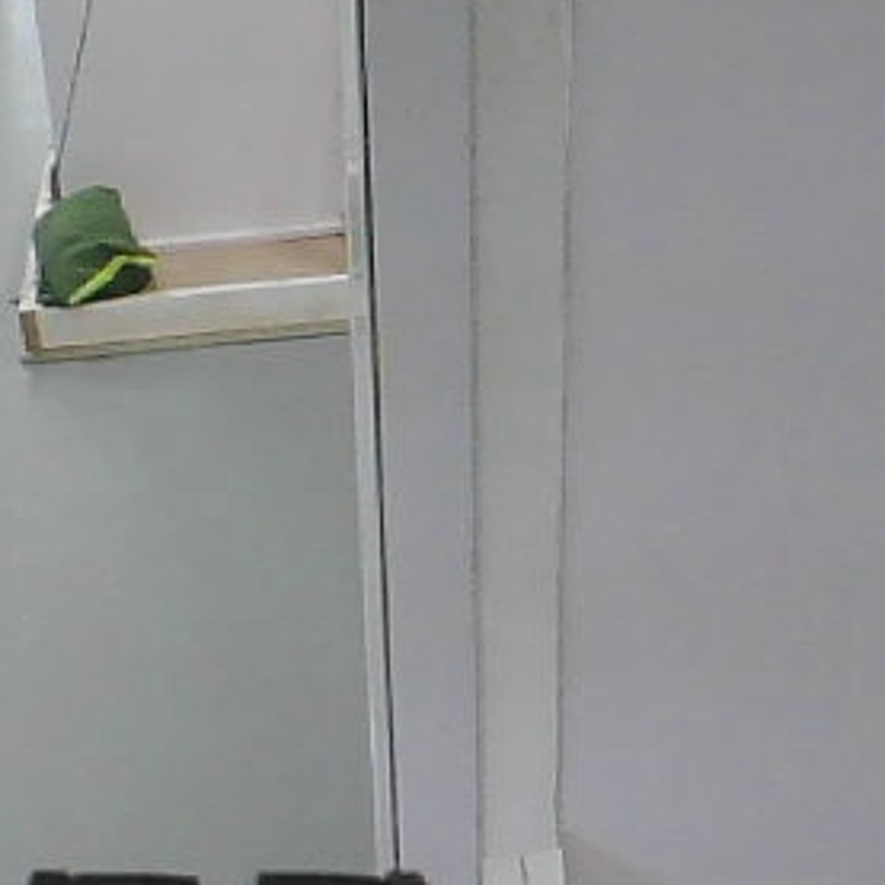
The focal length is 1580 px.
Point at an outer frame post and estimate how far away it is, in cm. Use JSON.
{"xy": [420, 369], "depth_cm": 50.6}
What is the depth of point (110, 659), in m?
1.918
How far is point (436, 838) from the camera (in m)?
0.606
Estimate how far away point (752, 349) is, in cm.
52.9
